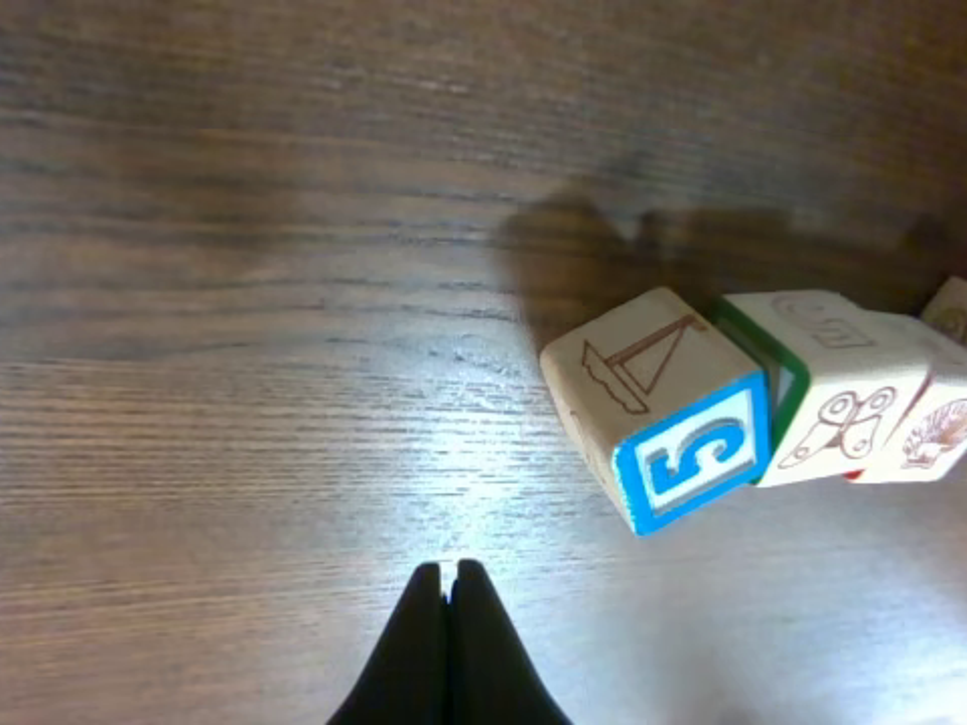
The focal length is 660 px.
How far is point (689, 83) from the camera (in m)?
0.11
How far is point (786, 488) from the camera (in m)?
0.19
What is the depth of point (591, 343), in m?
0.12
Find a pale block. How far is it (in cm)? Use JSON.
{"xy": [657, 385], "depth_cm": 11.2}
